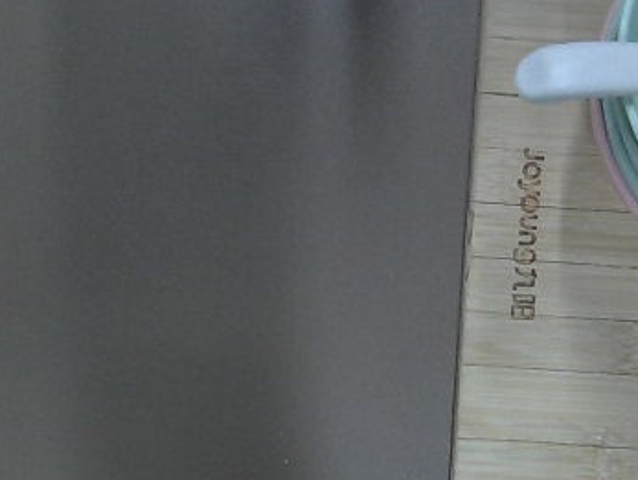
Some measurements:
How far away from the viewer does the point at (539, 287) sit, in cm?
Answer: 34.5
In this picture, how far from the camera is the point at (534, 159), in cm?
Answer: 34.5
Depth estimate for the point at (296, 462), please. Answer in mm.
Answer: 363
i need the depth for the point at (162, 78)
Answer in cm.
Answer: 37.2
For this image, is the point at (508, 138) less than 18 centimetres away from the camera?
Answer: No
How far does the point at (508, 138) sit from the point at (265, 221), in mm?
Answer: 108
